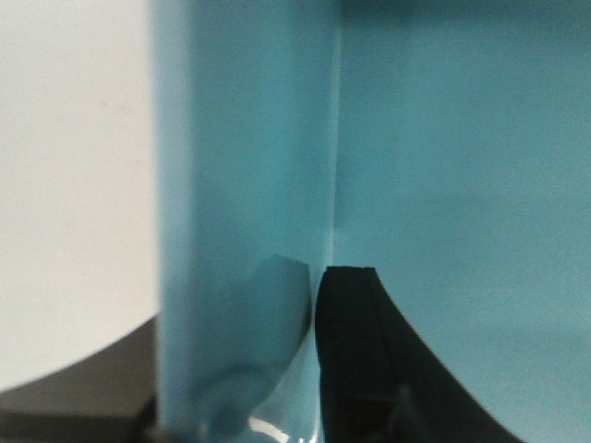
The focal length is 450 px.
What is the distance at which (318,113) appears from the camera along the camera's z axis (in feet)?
0.446

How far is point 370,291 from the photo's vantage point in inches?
3.77

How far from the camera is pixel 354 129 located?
0.524 feet

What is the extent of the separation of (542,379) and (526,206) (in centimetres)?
6.1

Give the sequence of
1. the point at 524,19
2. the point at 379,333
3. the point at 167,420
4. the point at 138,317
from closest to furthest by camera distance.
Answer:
the point at 167,420 < the point at 379,333 < the point at 524,19 < the point at 138,317

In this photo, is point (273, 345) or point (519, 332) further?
point (519, 332)

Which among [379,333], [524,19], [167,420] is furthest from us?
[524,19]

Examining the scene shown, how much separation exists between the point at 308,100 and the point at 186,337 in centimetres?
7.7

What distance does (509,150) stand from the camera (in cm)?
15.7

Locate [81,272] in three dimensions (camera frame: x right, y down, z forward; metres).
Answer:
(-0.079, 0.028, 0.179)

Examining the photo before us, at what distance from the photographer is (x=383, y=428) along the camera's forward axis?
6.2 cm

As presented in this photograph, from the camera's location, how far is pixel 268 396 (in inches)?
3.29

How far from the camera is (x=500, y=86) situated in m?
0.153

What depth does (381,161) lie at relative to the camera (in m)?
0.160

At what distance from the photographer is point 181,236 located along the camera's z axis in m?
0.162

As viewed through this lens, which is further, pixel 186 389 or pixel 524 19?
pixel 524 19

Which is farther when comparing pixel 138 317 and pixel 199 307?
pixel 138 317

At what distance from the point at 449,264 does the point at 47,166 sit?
0.153m

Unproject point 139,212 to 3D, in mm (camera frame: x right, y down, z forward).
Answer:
(-55, 4, 175)

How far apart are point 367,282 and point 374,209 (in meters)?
0.065

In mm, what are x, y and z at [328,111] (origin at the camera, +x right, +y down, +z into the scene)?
(14, -30, 150)

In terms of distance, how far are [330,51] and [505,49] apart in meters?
0.057

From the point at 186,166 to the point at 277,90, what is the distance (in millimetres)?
73
